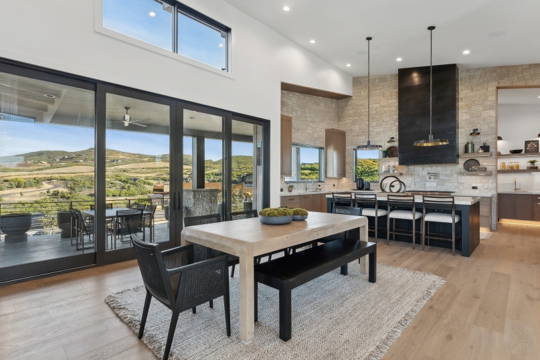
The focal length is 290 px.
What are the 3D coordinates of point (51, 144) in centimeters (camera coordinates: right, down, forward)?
(-248, -40, 334)

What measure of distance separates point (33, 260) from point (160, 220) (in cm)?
153

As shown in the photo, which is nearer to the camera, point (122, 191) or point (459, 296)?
point (459, 296)

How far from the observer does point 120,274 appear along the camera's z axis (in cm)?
341

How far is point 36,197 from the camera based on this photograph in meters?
3.22

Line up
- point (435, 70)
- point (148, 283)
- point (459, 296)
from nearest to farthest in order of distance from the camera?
point (148, 283)
point (459, 296)
point (435, 70)

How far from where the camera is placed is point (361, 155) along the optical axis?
28.3 feet

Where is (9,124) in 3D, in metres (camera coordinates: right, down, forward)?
(-2.72, -0.58, 3.06)

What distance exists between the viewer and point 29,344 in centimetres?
197

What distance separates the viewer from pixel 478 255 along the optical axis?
445 centimetres

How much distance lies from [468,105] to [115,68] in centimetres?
764

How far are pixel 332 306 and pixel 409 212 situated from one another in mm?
2904

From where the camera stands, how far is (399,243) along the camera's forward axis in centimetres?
515

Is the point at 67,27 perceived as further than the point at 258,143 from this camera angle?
No

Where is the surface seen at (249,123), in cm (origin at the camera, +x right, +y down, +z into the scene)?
(-40, -110, 575)

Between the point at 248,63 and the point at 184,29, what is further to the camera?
the point at 248,63

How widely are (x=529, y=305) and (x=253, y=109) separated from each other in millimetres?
4709

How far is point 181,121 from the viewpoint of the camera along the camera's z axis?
14.8 ft

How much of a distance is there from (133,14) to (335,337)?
4.55 metres

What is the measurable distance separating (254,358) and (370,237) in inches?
167

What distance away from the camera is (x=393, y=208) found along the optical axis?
5280 millimetres

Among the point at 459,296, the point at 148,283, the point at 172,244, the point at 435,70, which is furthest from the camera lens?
the point at 435,70

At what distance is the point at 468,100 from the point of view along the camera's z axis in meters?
7.23
